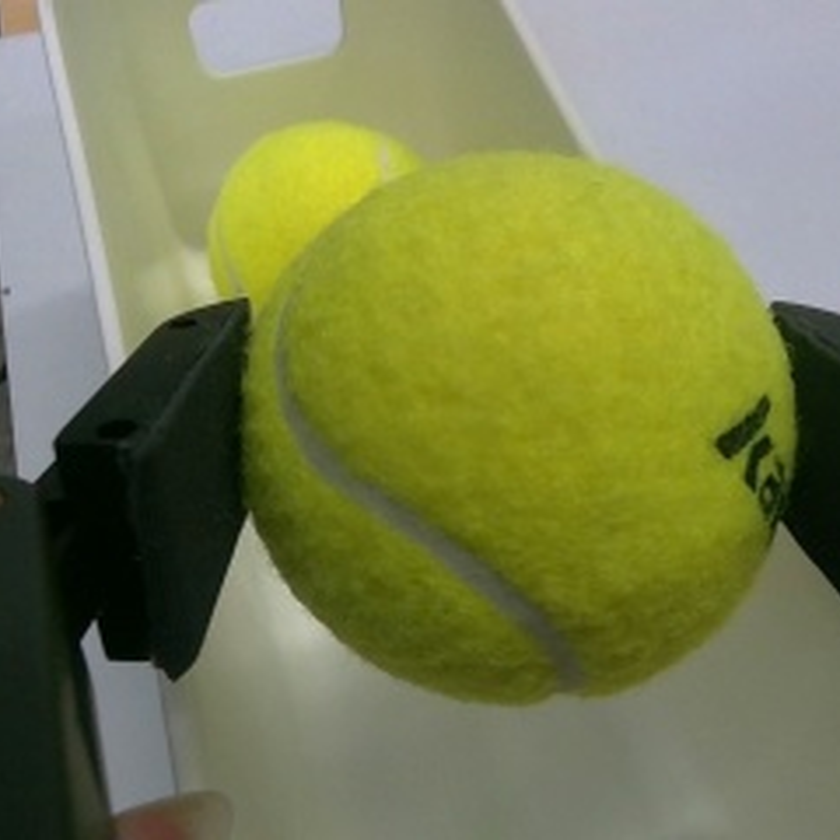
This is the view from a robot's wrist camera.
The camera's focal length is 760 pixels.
The width across the yellow-green tennis ball seen at (516, 456) works out to 54 millimeters.
